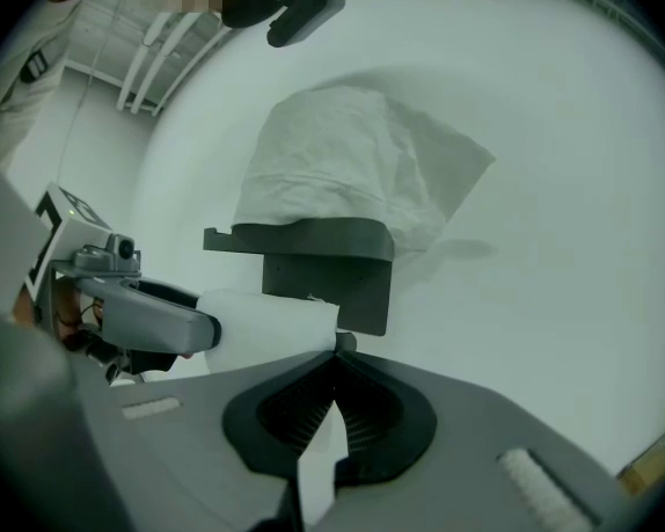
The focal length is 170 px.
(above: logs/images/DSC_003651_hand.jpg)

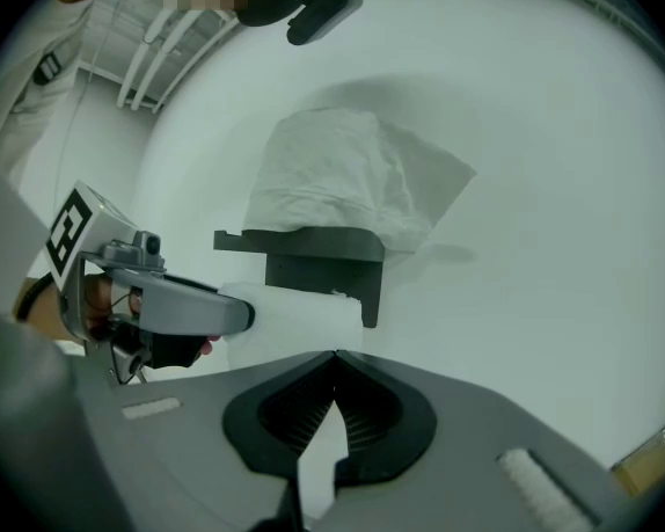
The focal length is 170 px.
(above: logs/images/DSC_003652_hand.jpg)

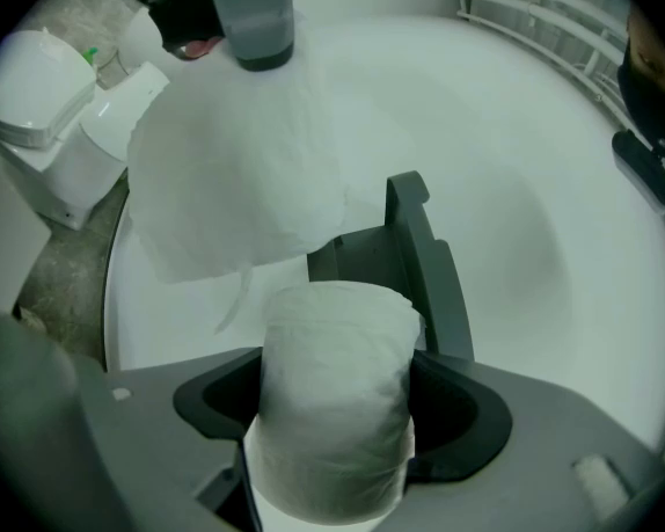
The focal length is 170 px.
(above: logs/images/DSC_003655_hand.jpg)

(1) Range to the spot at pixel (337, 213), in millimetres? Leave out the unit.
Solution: 89
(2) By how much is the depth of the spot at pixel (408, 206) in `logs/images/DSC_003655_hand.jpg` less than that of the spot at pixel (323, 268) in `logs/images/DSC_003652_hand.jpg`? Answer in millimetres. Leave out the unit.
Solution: 114
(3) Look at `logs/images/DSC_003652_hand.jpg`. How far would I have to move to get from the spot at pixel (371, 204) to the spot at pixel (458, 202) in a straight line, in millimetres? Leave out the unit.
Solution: 107
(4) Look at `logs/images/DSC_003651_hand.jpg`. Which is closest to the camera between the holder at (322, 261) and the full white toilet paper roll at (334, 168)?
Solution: full white toilet paper roll
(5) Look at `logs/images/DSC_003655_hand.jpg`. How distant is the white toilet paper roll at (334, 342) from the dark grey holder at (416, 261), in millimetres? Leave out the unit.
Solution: 70
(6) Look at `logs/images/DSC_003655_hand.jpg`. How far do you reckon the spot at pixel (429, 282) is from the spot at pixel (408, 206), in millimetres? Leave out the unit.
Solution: 48
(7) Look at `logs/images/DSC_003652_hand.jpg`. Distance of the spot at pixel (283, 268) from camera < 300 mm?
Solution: yes
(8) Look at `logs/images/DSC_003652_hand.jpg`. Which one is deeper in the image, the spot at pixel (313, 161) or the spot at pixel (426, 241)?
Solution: spot at pixel (426, 241)
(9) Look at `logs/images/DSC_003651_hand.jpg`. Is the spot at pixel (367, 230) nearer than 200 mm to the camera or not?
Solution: yes
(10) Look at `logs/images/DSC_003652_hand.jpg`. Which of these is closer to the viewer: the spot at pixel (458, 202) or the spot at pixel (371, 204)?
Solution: spot at pixel (371, 204)
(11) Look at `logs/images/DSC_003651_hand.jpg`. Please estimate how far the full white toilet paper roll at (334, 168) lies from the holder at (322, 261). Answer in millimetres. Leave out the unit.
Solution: 116
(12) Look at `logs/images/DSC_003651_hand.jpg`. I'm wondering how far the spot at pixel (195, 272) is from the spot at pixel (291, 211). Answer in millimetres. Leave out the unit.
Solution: 361
